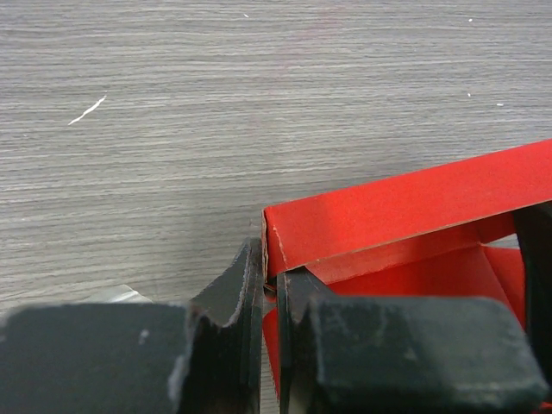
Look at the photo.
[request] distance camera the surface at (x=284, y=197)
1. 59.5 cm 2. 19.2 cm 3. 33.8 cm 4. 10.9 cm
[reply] 2
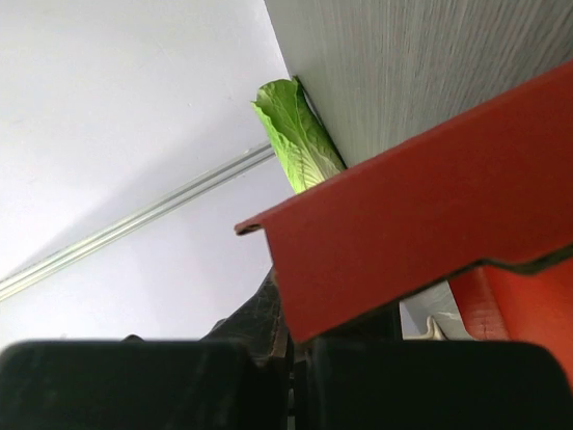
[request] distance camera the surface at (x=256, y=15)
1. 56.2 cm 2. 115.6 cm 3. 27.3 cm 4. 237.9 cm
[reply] 1
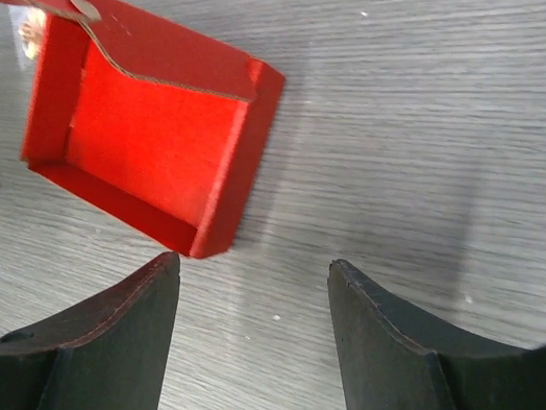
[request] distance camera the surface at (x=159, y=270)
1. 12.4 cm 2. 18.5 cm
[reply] 1
